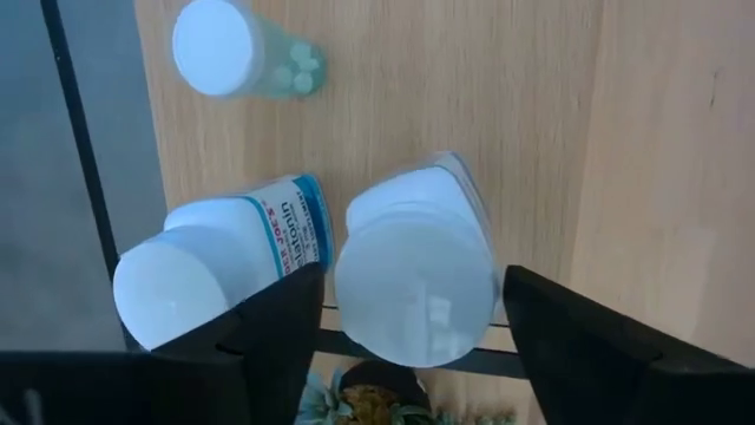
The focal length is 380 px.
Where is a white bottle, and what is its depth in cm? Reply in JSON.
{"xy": [237, 240], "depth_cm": 11.7}
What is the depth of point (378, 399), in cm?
29.7
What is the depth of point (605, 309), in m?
0.08
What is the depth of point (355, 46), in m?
0.16
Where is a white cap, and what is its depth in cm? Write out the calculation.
Pixel: (415, 267)
Edge pixels: (335, 289), (497, 289)
Span in pixels = 497 - 335 = 162 px
True span ≈ 3.8 cm
Distance = focal length * true span / span in pixels = 380 * 3.8 / 162 = 8.9 cm
